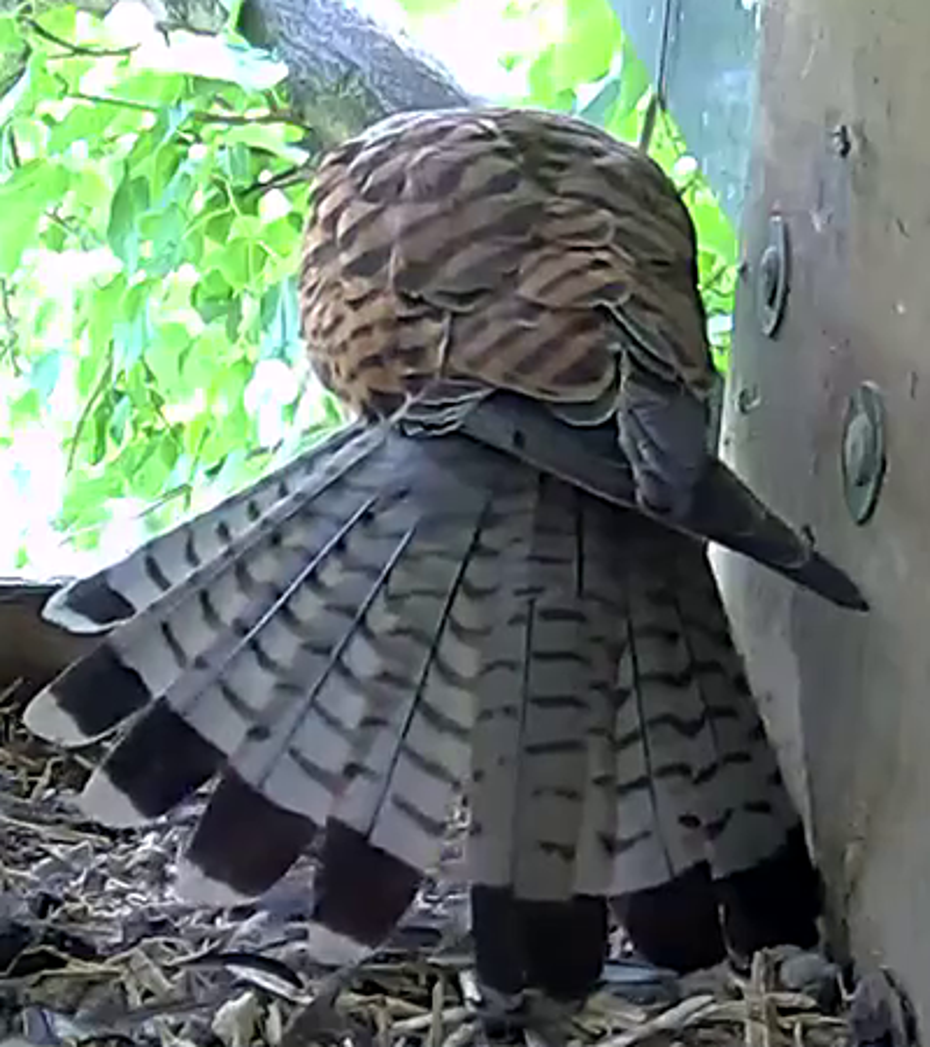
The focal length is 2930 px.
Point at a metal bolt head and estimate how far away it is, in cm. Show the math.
Position in the image: (863, 452)
Endpoints: (861, 522), (866, 382)
Span in the image = sqrt((866 - 861)^2 + (522 - 382)^2) = 140 px
Physical span ≈ 3.5 cm
Distance = focal length * physical span / span in the image = 2930 * 3.5 / 140 = 73.2 cm
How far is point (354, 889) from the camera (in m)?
0.689
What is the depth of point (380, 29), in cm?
106.1
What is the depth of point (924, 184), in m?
0.701
